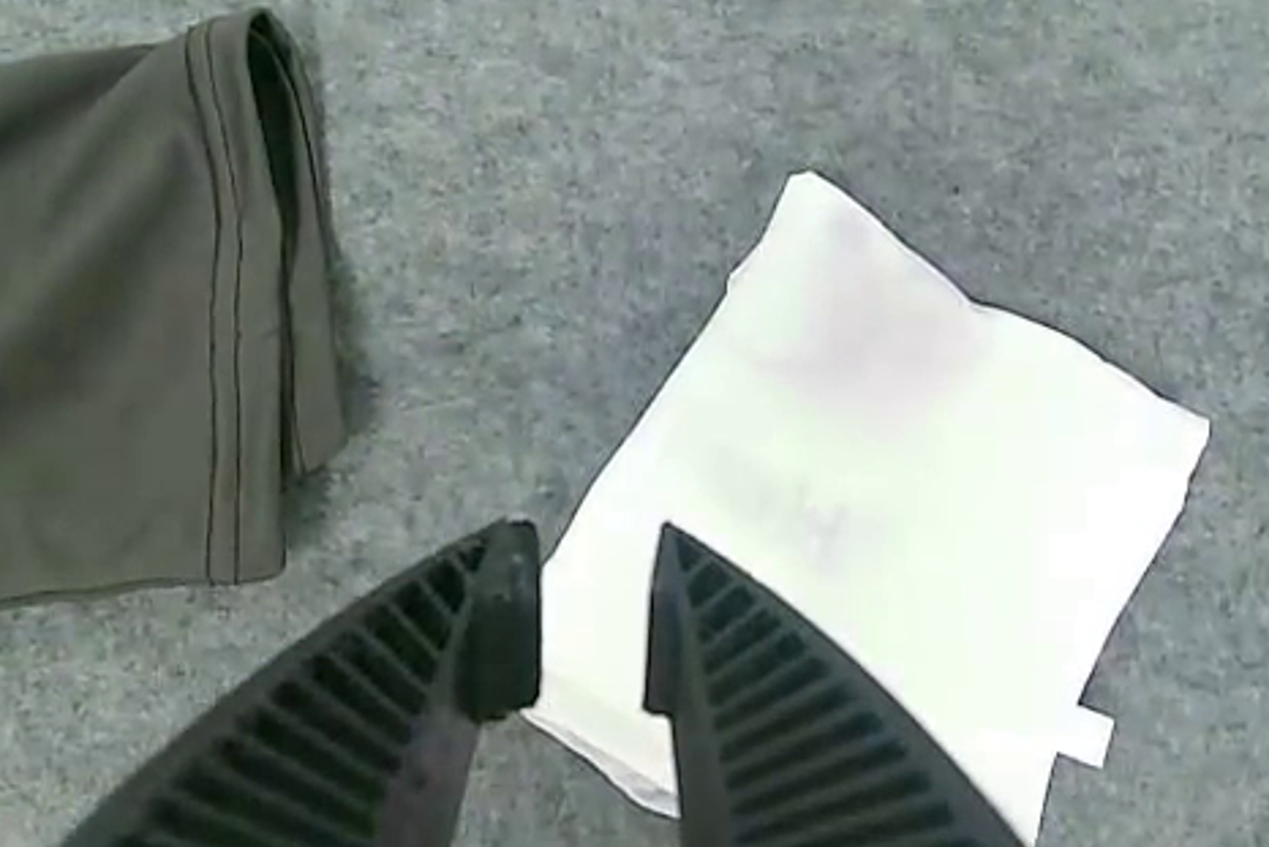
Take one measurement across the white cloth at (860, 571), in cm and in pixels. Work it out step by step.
Actual size ≈ 15.1 cm
Endpoints: (635, 429), (1109, 729)
Size in pixels = √((1109 - 635)² + (729 - 429)²) = 561 px
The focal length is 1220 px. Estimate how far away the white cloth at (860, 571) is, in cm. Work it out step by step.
Distance = focal length × actual size / size in pixels = 1220 × 15.1 / 561 = 32.8 cm
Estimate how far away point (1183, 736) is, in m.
0.359
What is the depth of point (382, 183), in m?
0.357
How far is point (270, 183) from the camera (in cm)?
33.3
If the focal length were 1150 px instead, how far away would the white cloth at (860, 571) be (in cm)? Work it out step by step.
Distance = focal length × actual size / size in pixels = 1150 × 15.1 / 561 = 31.0 cm
